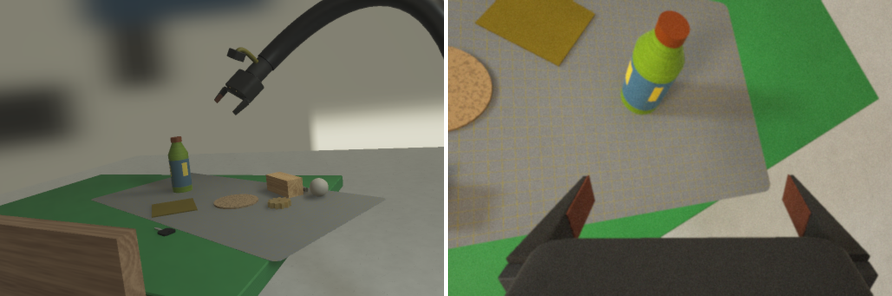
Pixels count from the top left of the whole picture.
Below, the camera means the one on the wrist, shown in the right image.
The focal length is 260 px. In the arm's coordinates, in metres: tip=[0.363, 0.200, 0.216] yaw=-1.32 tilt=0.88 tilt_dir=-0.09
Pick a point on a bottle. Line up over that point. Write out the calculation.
Bottle: at (655, 63)
Going straight down, the gripper lands at: (625, 210)
Gap right in the picture ~ 0.004 m
Gap up in the picture ~ 0.134 m
Picture right, in the arm's axes = (cos(yaw), sin(yaw)) = (cos(-1.32), sin(-1.32)) = (0.248, -0.969)
Picture up, in the arm's axes = (-sin(yaw), cos(yaw)) = (0.969, 0.248)
Move = gap right * picture right + gap up * picture up = 0.004 * (0.248, -0.969) + 0.134 * (0.969, 0.248) = (0.131, 0.029) m
Target = tip + move = (0.363, 0.200) + (0.131, 0.029) = (0.494, 0.229) m
Length of the move = sqrt(0.131**2 + 0.029**2) = 0.134 m
Already lined up (within 0.02 m)? 0.134 >= 0.02, so no
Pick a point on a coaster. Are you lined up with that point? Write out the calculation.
Coaster: at (454, 89)
Going straight down, the gripper lands at: (625, 210)
Gap right in the picture ~ -0.186 m
Gap up in the picture ~ 0.123 m
Picture right, in the arm's axes = (cos(yaw), sin(yaw)) = (cos(-1.32), sin(-1.32)) = (0.248, -0.969)
Picture up, in the arm's axes = (-sin(yaw), cos(yaw)) = (0.969, 0.248)
Move = gap right * picture right + gap up * picture up = -0.186 * (0.248, -0.969) + 0.123 * (0.969, 0.248) = (0.073, 0.211) m
Target = tip + move = (0.363, 0.200) + (0.073, 0.211) = (0.436, 0.411) m
Length of the move = sqrt(0.073**2 + 0.211**2) = 0.223 m
Lined up (within 0.02 m)? 0.223 >= 0.02, so no
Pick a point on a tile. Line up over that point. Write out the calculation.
Tile: at (538, 25)
Going straight down, the gripper lands at: (625, 210)
Gap right in the picture ~ -0.123 m
Gap up in the picture ~ 0.229 m
Picture right, in the arm's axes = (cos(yaw), sin(yaw)) = (cos(-1.32), sin(-1.32)) = (0.248, -0.969)
Picture up, in the arm's axes = (-sin(yaw), cos(yaw)) = (0.969, 0.248)
Move = gap right * picture right + gap up * picture up = -0.123 * (0.248, -0.969) + 0.229 * (0.969, 0.248) = (0.191, 0.176) m
Target = tip + move = (0.363, 0.200) + (0.191, 0.176) = (0.554, 0.376) m
Length of the move = sqrt(0.191**2 + 0.176**2) = 0.260 m
Already lined up (within 0.02 m)? 0.260 >= 0.02, so no
